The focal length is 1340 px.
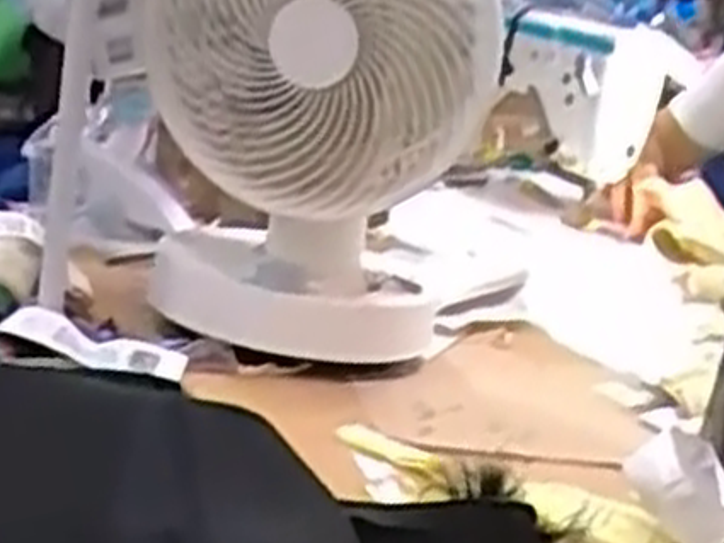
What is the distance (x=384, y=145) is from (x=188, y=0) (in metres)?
0.145

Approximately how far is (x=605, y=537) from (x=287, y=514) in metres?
0.258

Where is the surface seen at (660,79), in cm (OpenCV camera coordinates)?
(29.5, -19.0, 135.0)

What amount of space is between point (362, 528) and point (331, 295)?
0.308m

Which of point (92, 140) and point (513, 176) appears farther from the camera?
point (513, 176)

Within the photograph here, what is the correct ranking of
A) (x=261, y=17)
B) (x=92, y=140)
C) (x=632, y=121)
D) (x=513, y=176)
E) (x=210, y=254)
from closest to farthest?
(x=261, y=17) < (x=210, y=254) < (x=92, y=140) < (x=632, y=121) < (x=513, y=176)

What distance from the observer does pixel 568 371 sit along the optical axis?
3.069ft

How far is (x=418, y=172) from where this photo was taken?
82.6 centimetres

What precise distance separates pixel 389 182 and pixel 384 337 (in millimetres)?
110

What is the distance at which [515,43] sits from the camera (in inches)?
53.67

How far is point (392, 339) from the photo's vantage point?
89.1cm

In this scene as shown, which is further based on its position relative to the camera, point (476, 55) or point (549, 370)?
point (549, 370)

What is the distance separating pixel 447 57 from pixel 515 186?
2.673 feet

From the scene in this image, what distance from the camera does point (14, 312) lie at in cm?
80.3

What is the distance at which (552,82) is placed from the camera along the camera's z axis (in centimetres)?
135.2

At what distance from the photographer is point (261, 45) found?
783 millimetres

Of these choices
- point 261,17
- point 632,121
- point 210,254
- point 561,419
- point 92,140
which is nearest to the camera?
point 261,17

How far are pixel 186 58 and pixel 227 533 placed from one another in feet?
1.641

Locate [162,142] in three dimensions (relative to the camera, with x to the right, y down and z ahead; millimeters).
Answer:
(-191, -124, 1284)

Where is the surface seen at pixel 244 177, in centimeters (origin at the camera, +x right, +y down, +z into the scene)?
(-7.7, -6.1, 88.1)

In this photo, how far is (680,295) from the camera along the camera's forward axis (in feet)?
3.975

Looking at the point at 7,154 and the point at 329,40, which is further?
the point at 7,154

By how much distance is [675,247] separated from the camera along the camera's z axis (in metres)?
1.334
